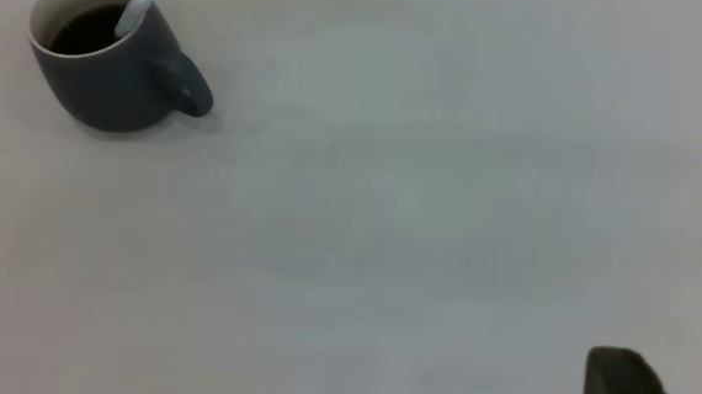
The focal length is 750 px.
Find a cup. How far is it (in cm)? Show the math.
Pixel: (105, 84)
Edge pixels: (57, 96), (167, 25)
Span in the image = sqrt((167 - 57)**2 + (96 - 25)**2) = 131 px
Real span ~ 10.7 cm
Distance = focal length * real span / span in the image = 750 * 10.7 / 131 = 61.3 cm
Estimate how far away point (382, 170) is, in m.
0.618
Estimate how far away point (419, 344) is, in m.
0.547
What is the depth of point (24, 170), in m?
0.612
